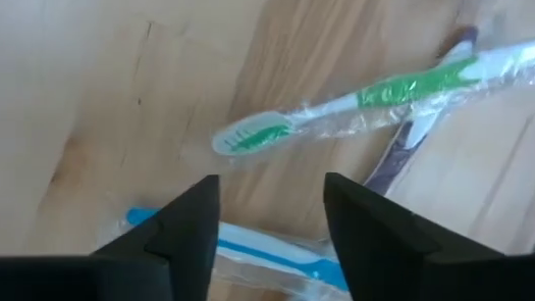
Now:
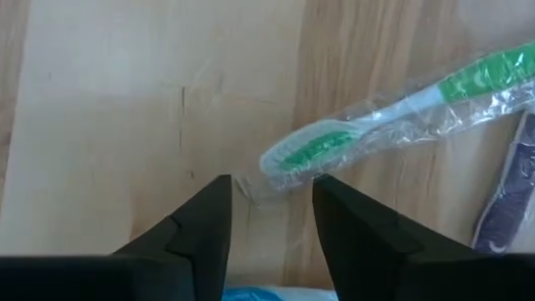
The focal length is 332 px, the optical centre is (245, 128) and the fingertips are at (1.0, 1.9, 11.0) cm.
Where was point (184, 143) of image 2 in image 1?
[139, 72]
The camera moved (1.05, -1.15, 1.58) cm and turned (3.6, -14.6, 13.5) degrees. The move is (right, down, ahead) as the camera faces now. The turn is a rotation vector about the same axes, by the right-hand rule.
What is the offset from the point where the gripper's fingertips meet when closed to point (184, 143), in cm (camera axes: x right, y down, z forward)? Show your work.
Match in image 1: (139, 72)
Lens distortion: small
With the camera's turn undone = (139, 72) rotated by (-3.6, 14.6, -13.5) degrees = (220, 111)
Disparity in x = 220 - 184 = 36 px
Pixels from centre = 220 - 245 = -25 px
Depth = (focal length * move right - pixels from centre * move ahead) / disparity = (332 * 1.05 - (-25) * 1.58) / 36 = (348.6 - (-39.5)) / 36 = 388.1 / 36 = 10.8 cm
Right of the camera = (x - centre x) * depth / focal length = (184 - 245) * 10.8 / 332 = -2.0 cm
Down from the camera = (y - centre y) * depth / focal length = (143 - 128) * 10.8 / 332 = 0.5 cm
Offset = (right, down, depth) - fingertips = (-2.0, 0.5, 10.8) - (1.0, 1.9, 11.0) = (-3.0, -1.4, -0.2) cm
Would closing now pinch that exact spot? maybe
